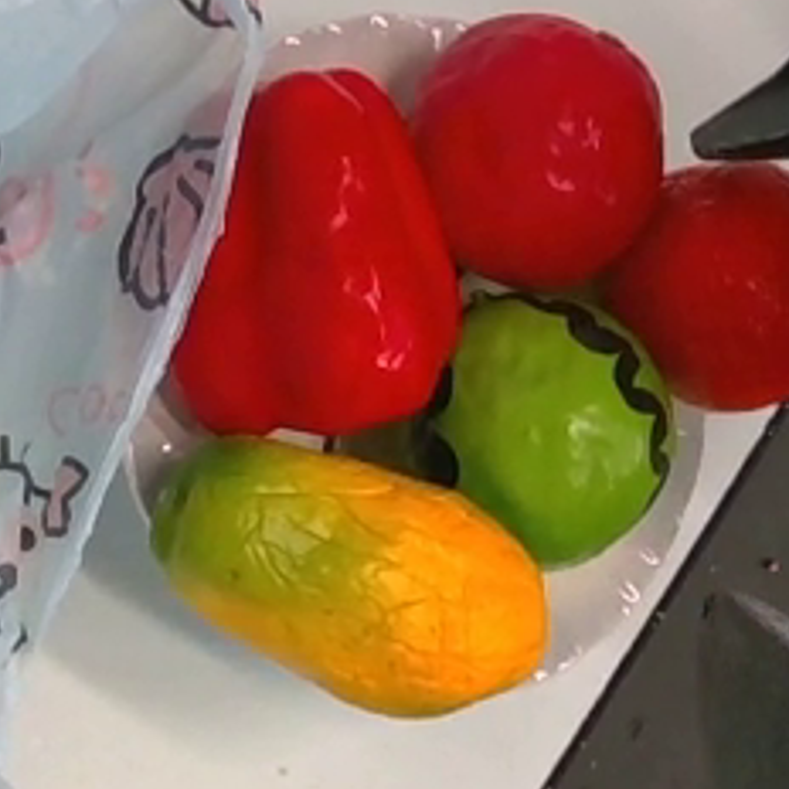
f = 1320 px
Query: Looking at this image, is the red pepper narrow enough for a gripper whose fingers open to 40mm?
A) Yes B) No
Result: B
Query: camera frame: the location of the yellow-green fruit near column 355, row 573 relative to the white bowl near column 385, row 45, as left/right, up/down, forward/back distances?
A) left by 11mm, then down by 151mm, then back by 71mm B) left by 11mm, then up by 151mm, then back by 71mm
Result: A
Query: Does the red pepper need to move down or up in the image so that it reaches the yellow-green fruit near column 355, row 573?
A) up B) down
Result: B
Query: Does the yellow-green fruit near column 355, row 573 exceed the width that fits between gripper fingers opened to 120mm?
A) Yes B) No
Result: B
